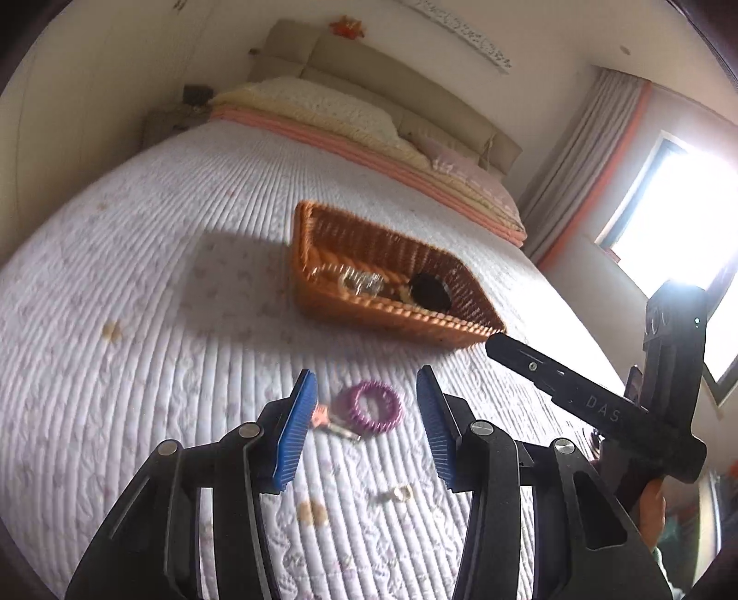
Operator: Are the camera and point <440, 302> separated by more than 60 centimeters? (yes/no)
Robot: no
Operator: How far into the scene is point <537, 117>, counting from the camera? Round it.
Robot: 162 centimeters
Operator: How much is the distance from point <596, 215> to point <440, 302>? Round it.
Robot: 210 centimeters
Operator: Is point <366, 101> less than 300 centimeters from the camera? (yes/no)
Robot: yes
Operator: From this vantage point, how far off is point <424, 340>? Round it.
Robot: 35 centimeters
